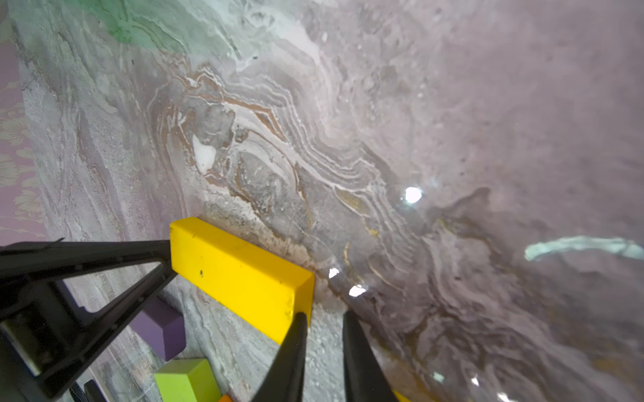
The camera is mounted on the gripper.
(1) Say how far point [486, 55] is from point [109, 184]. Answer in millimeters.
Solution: Somewhere around 274mm.
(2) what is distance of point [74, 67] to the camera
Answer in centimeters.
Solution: About 19.8cm from the camera.
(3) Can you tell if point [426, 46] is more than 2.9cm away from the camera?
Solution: yes
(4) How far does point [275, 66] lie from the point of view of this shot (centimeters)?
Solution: Maybe 9.5cm.
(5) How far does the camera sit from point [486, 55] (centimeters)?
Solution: Roughly 6.1cm.
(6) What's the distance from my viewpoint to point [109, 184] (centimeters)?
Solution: Estimated at 20.1cm.
